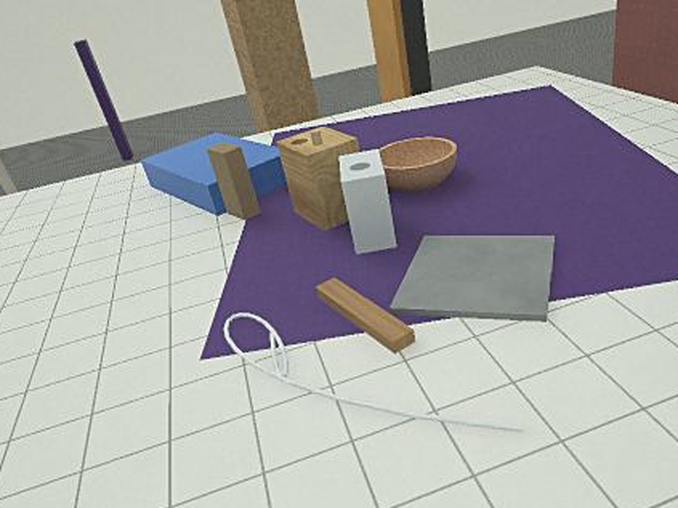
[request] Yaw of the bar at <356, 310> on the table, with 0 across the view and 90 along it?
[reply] 58 deg
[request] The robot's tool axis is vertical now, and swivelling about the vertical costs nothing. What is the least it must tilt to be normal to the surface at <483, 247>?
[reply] 0 deg
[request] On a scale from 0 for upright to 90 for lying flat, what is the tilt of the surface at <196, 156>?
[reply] 90 deg
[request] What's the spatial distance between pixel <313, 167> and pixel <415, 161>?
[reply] 16 cm
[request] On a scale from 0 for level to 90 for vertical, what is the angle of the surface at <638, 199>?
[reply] 0 deg
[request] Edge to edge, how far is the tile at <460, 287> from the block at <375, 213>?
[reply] 2 cm
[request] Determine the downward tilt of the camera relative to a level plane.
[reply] 28 deg
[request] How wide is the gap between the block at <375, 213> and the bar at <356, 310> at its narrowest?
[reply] 5 cm
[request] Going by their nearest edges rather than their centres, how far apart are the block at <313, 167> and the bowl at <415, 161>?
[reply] 3 cm
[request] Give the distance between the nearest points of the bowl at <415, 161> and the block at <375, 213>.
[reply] 3 cm
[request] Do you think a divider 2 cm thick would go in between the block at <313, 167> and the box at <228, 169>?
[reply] yes
